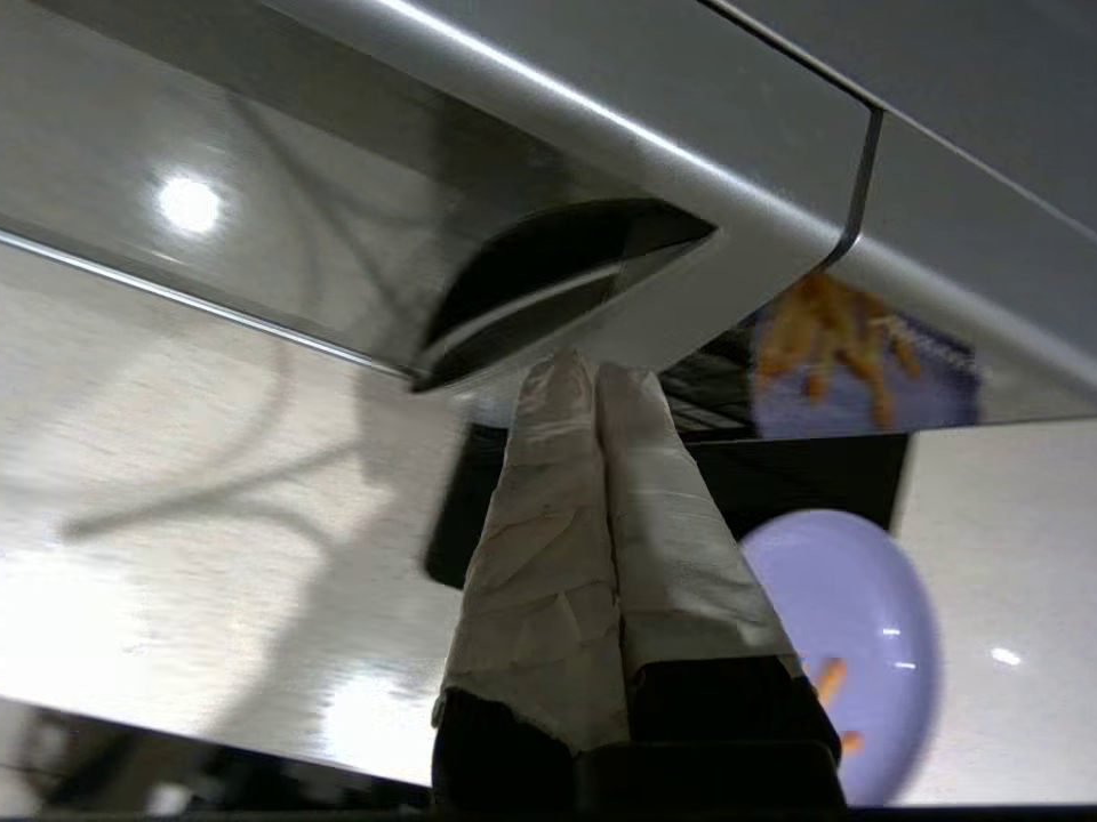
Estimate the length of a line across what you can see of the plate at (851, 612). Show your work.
Actual size ≈ 17.4 cm
Opposite edges: (808, 511), (915, 763)
Apparent size = sqrt((915 - 808)^2 + (763 - 511)^2) = 274 px
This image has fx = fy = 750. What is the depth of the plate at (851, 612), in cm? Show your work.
Distance = focal length * actual size / apparent size = 750 * 17.4 / 274 = 47.6 cm
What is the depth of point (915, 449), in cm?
54.8
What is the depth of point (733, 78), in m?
0.123
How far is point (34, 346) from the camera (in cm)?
32.4
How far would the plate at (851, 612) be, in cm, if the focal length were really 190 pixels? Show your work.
Distance = focal length * actual size / apparent size = 190 * 17.4 / 274 = 12.1 cm
